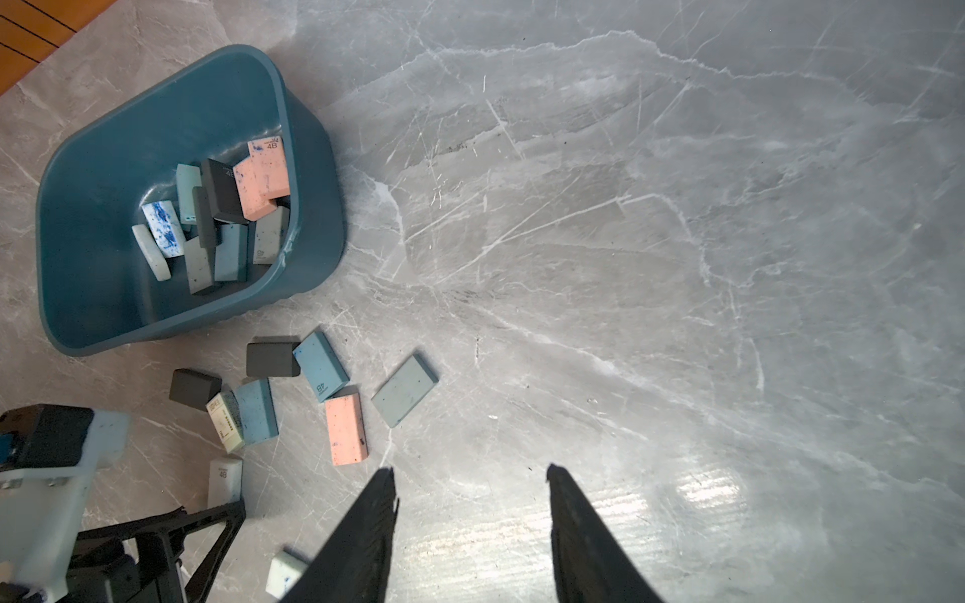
(1) Do you need to move left to be aligned with the storage box located at (104, 130)? Format: JSON
Solution: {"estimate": true}
(2) how far do the fingers have to go forward to get to the storage box located at (104, 130)
Measure in m. Round it. Format: JSON
Solution: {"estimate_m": 0.22}
